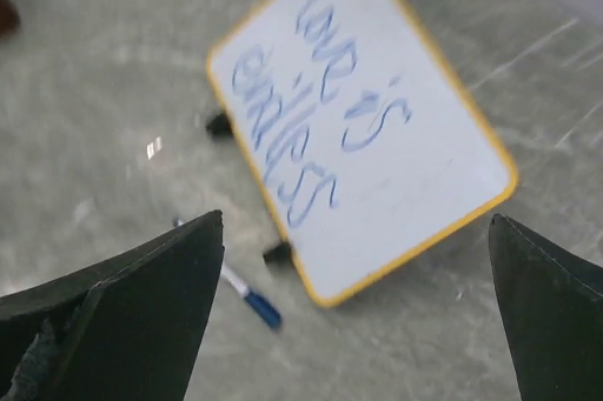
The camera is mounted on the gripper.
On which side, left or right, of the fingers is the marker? Left
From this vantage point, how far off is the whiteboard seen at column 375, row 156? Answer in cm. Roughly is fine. 40 centimetres
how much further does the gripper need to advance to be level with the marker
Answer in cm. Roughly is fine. 9 centimetres
